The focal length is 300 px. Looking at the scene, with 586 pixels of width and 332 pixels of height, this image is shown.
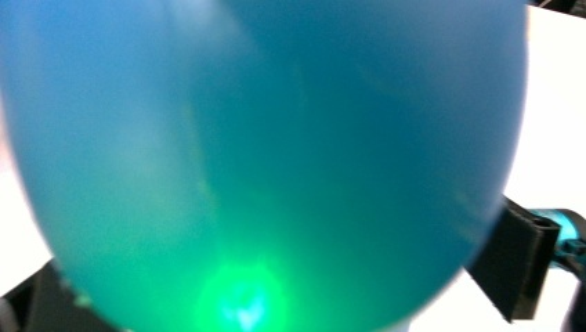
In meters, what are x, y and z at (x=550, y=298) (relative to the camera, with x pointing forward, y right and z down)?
(0.133, 0.116, 0.059)

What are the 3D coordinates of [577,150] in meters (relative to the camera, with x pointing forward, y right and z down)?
(0.181, 0.173, -0.010)

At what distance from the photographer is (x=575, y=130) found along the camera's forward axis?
0.623ft

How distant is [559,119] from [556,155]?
3.3 cm

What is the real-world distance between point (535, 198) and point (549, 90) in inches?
3.85

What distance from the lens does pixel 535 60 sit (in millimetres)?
235

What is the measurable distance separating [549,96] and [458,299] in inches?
6.54

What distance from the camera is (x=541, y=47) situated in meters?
0.256

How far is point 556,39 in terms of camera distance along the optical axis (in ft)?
0.859

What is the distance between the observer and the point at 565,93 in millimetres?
209

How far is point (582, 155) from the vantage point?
17.8cm

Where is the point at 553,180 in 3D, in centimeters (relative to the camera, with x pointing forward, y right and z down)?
(17.2, 15.1, 0.8)

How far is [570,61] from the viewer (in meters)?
0.227

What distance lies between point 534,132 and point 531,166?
30 mm

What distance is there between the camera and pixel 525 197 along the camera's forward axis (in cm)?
16.9

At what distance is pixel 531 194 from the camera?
0.170 m
